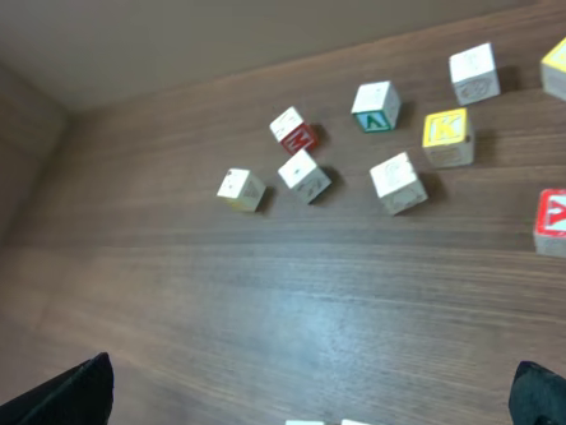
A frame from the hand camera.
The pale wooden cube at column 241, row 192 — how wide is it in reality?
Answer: approx. 4.0cm
